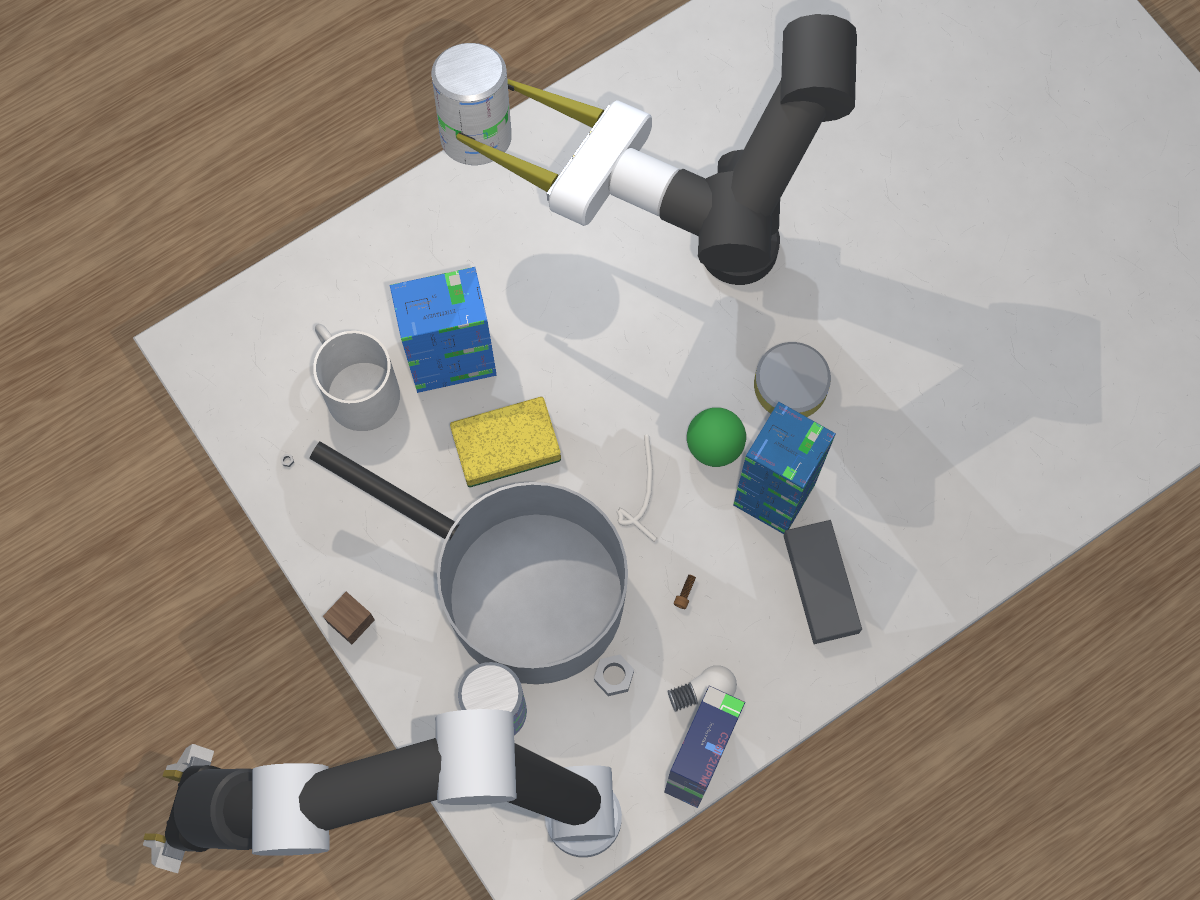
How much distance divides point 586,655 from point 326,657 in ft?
3.021

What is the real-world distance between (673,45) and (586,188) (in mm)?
519

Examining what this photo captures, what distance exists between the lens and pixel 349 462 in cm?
190.9

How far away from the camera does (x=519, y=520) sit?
202.8 cm

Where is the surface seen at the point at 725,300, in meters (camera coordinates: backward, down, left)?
(-2.109, -0.174, -0.146)

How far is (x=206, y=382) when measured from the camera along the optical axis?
6.827ft

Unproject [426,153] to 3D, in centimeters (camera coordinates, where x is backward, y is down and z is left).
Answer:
(-297.0, -48.6, 28.5)

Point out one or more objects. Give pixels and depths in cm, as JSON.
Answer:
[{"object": "bolt", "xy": [685, 593], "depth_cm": 199.5}]

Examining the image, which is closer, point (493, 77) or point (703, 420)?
point (493, 77)

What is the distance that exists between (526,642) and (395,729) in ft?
0.558

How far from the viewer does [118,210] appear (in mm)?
2941

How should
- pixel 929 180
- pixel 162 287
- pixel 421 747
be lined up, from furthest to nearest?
pixel 162 287
pixel 929 180
pixel 421 747

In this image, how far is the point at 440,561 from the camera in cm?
190.0

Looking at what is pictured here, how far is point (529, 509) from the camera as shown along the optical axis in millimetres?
2009

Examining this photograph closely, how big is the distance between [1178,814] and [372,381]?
139.2 centimetres

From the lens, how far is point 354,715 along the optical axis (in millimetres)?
2699

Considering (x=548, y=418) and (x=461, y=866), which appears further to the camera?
(x=461, y=866)

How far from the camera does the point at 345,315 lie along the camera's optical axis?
6.905 feet
